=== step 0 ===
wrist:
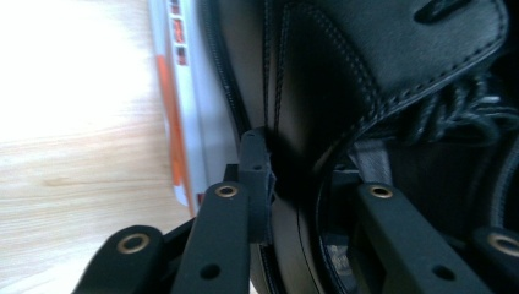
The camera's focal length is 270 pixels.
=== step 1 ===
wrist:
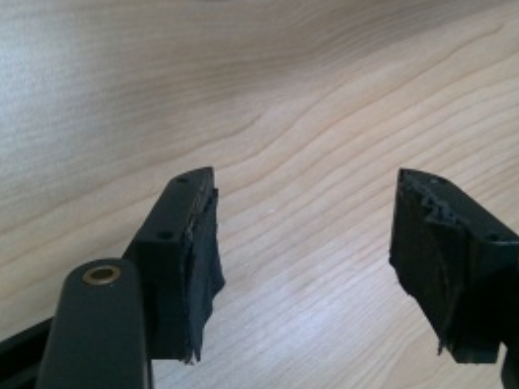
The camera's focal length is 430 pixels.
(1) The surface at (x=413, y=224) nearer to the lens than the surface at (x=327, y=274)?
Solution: Yes.
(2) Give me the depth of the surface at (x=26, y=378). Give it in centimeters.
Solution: 6.3
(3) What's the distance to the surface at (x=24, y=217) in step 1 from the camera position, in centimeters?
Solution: 12.1
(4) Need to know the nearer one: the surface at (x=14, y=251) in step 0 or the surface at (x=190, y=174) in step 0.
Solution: surface at (x=190, y=174) in step 0
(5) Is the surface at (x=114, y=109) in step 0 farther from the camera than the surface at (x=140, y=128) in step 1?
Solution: Yes.
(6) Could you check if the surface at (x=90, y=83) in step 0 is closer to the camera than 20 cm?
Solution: No.
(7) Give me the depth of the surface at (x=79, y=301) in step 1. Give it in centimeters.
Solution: 6.4
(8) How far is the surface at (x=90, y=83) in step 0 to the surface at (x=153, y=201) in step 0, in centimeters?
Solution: 14.5
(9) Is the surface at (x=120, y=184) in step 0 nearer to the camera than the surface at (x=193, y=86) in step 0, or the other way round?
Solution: surface at (x=193, y=86) in step 0
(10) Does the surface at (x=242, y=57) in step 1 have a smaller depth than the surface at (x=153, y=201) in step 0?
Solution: Yes.
